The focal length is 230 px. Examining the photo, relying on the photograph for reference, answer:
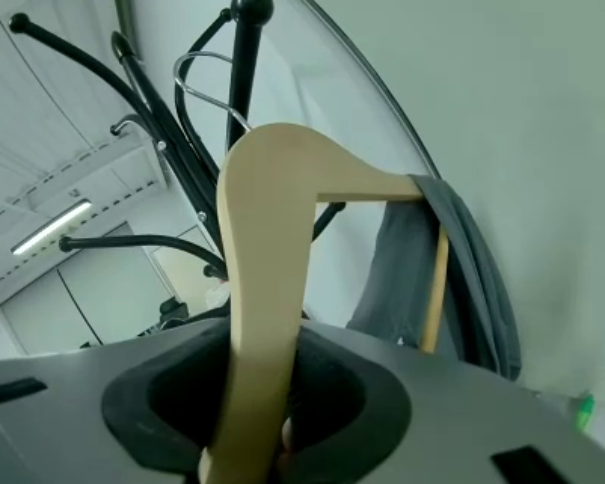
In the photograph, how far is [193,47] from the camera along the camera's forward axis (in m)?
0.218

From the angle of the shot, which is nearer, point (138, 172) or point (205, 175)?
point (205, 175)

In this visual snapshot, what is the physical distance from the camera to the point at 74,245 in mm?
197

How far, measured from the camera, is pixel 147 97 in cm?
19.5

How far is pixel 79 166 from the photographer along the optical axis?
1.535m

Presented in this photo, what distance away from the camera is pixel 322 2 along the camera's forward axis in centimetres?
34.3

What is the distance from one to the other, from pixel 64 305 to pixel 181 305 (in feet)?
7.864

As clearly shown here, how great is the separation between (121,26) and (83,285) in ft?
12.966

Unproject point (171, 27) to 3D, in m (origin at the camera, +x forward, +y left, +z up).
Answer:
(0.496, 0.433, 0.748)

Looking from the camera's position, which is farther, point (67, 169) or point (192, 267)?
point (192, 267)

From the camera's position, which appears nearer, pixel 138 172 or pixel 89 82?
pixel 89 82

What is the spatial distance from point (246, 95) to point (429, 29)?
401 mm

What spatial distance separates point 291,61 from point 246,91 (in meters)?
0.322

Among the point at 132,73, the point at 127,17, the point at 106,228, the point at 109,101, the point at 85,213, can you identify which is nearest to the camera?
the point at 132,73

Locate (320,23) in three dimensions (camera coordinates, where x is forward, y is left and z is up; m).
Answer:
(0.380, -0.065, 0.484)

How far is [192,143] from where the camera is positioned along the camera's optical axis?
223 mm

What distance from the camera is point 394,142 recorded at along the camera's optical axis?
452 millimetres

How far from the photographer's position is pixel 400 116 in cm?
44.7

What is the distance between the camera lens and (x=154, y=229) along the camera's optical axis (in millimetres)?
3299

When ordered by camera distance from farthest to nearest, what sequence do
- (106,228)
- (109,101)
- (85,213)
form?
(106,228)
(85,213)
(109,101)

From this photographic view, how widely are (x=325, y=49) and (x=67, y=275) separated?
472.6cm

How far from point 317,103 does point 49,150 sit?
7.620ft

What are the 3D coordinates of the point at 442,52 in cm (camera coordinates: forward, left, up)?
(29.4, -26.2, 31.0)
